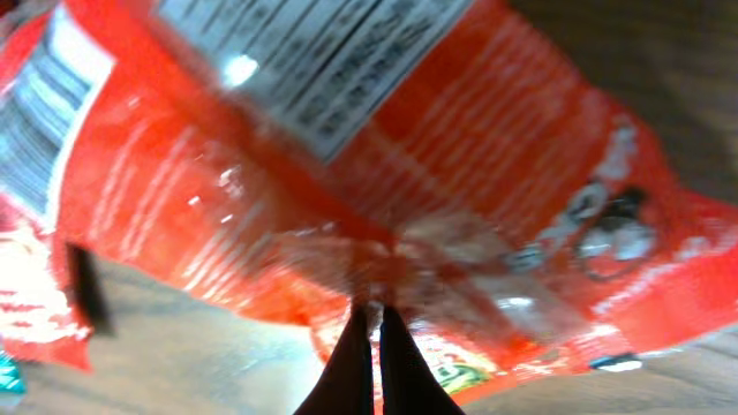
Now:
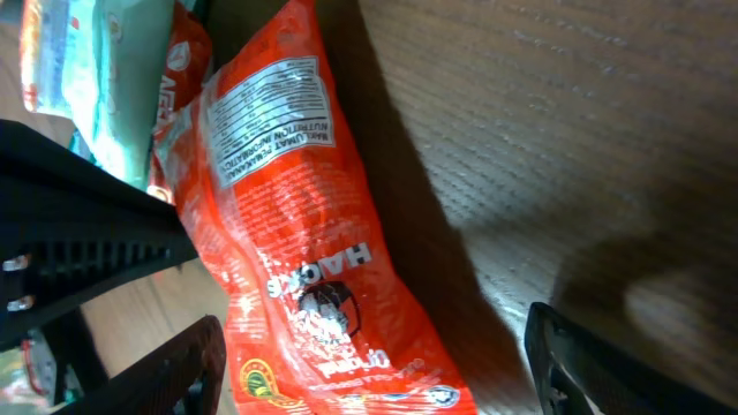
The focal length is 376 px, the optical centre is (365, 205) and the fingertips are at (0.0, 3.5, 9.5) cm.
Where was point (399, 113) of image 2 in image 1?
out of view
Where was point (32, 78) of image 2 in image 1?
out of view
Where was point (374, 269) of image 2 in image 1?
[646, 139]
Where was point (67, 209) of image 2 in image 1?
out of view
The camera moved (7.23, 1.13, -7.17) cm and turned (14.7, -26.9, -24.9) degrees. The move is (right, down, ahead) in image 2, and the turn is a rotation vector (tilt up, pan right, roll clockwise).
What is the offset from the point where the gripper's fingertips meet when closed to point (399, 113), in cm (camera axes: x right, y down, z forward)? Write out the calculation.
Same point in image 1: out of view, so can't triangulate
Estimated depth ≈ 12.3 cm
Right of the camera = (x - centre x) * depth / focal length = (399 - 365) * 12.3 / 376 = 1.1 cm
Down from the camera = (y - centre y) * depth / focal length = (113 - 205) * 12.3 / 376 = -3.0 cm
Offset = (right, down, depth) - fingertips = (1.1, -3.0, 12.3) - (0.0, 3.5, 9.5) = (1.1, -6.5, 2.8) cm
Would closing now pinch that exact spot? no
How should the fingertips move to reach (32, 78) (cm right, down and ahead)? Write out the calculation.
Same point in image 1: out of view, so can't triangulate
Estimated depth ≈ 22.6 cm
Right of the camera ≈ -20.3 cm
Down from the camera ≈ -7.7 cm
Offset = (right, down, depth) - fingertips = (-20.3, -7.7, 22.6) - (0.0, 3.5, 9.5) = (-20.3, -11.2, 13.1) cm
Would closing now pinch that exact spot? no
